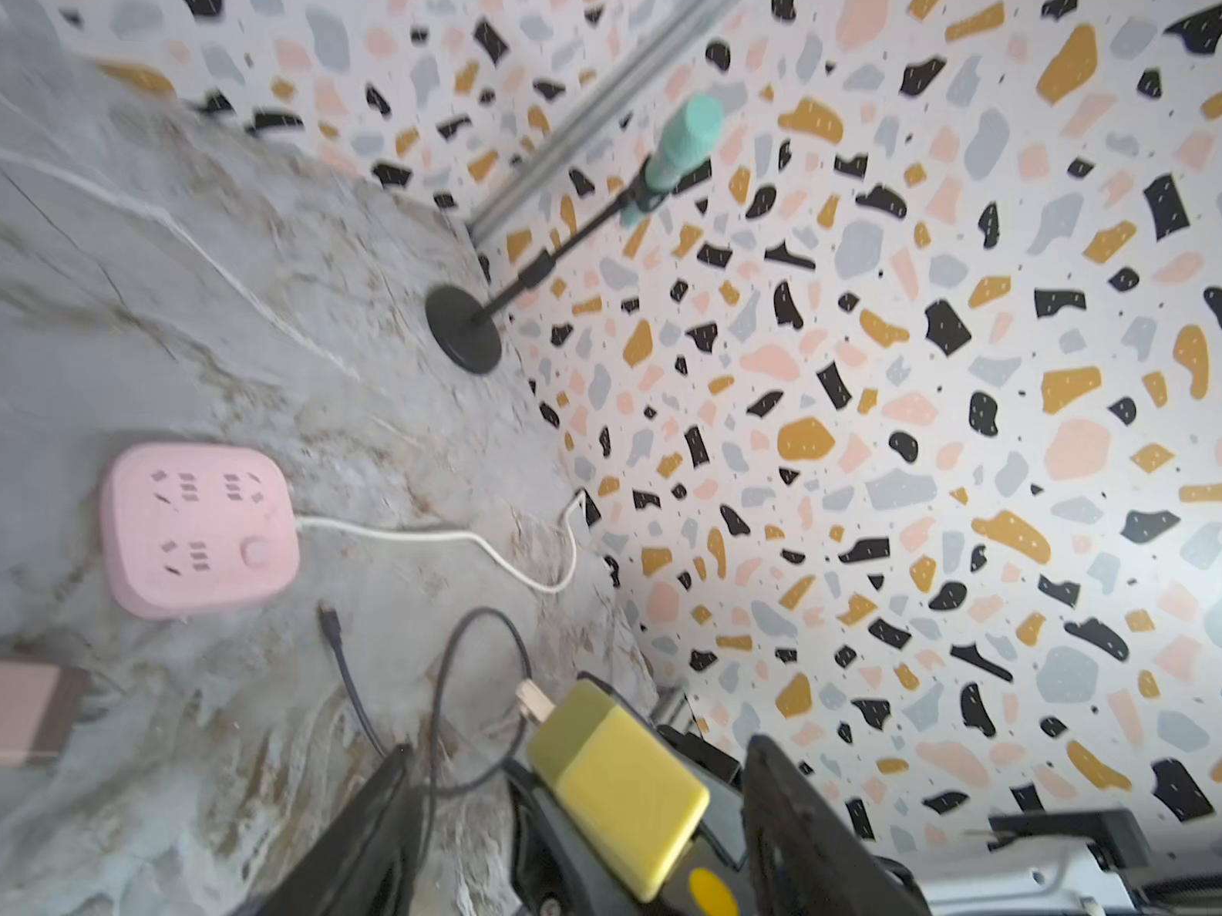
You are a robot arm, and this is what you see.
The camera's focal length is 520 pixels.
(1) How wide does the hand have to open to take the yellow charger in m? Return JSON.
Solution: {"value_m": 0.029}
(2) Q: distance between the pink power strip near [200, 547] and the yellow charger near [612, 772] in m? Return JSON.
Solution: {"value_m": 0.301}
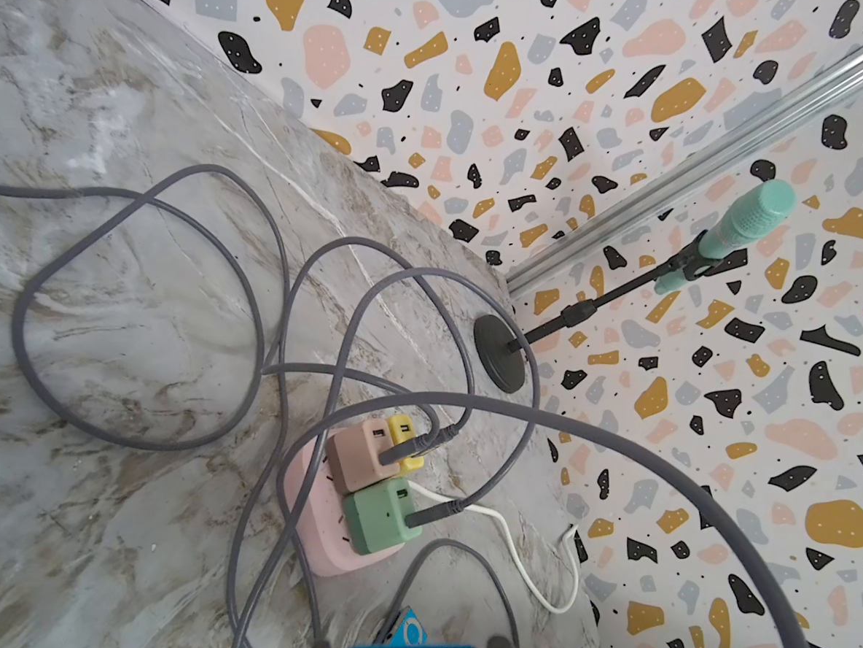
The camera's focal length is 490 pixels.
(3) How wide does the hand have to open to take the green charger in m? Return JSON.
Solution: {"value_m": 0.050}
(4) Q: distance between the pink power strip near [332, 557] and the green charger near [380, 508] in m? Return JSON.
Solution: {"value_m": 0.046}
